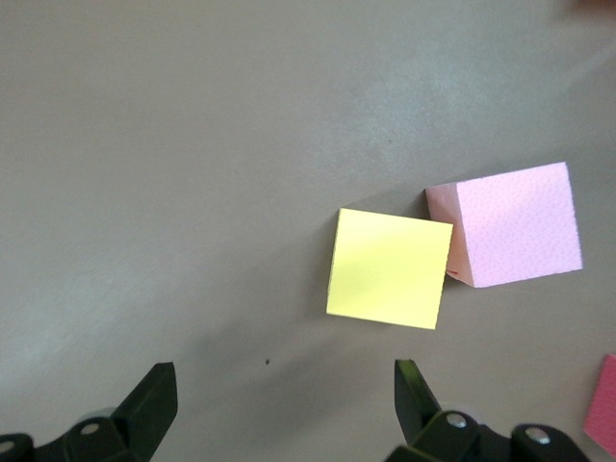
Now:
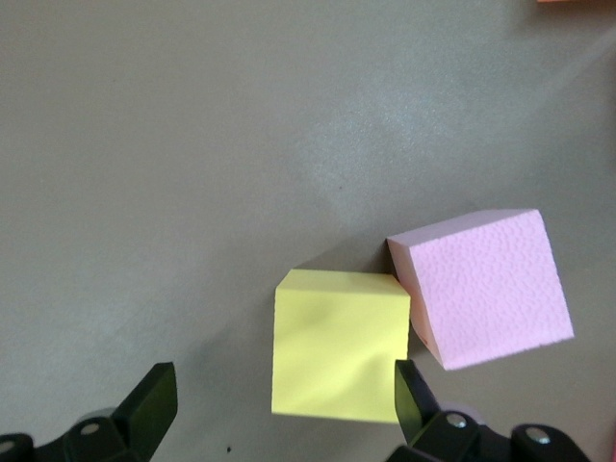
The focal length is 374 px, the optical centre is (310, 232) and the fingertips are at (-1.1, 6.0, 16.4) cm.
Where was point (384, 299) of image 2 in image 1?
[431, 225]
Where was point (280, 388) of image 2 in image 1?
[336, 293]
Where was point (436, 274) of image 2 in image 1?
[476, 208]
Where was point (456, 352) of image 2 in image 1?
[486, 273]
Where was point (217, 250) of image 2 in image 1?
[275, 185]
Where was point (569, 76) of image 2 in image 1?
[597, 63]
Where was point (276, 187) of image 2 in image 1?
[334, 135]
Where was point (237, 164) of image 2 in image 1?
[301, 111]
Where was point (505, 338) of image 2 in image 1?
[526, 265]
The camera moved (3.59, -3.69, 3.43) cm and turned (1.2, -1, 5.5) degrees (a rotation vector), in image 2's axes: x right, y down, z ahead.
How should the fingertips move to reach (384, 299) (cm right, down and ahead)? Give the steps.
In image 1: (431, 225)
Lens distortion: small
With the camera's turn undone = (431, 225) rotated by (-1.2, 1, -5.5) degrees = (437, 221)
Shift in y = 221 − 299 = -78 px
Pixels from centre = 221 − 232 = -11 px
Depth = (focal length × move down − pixels from centre × move ahead) ÷ shift = (374 × (-3.69) − (-11) × 3.43) ÷ (-78) = (-1380.06 − (-37.73)) ÷ (-78) = -1342.33 ÷ (-78) = 17.2 cm
Right of the camera = (x − centre x) × depth ÷ focal length = (384 − 310) × 17.2 ÷ 374 = 3.4 cm
Down from the camera = (y − centre y) × depth ÷ focal length = (299 − 232) × 17.2 ÷ 374 = 3.1 cm
Offset = (right, down, depth) − fingertips = (3.4, 3.1, 17.2) − (-1.1, 6.0, 16.4) = (4.5, -2.9, 0.8) cm
Between the fingers? no
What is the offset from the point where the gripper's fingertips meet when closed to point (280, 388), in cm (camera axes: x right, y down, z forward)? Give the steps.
In image 1: (336, 293)
Lens distortion: small
With the camera's turn undone = (336, 293) rotated by (-1.2, 1, -5.5) degrees = (349, 298)
Shift in y = 298 − 388 = -90 px
Pixels from centre = 298 − 232 = 66 px
Depth = (focal length × move down − pixels from centre × move ahead) ÷ shift = (374 × (-3.69) − 66 × 3.43) ÷ (-90) = (-1380.06 − 226.38) ÷ (-90) = -1606.44 ÷ (-90) = 17.8 cm
Right of the camera = (x − centre x) × depth ÷ focal length = (280 − 310) × 17.8 ÷ 374 = -1.4 cm
Down from the camera = (y − centre y) × depth ÷ focal length = (388 − 232) × 17.8 ÷ 374 = 7.4 cm
Offset = (right, down, depth) − fingertips = (-1.4, 7.4, 17.8) − (-1.1, 6.0, 16.4) = (-0.3, 1.4, 1.4) cm
Between the fingers? maybe
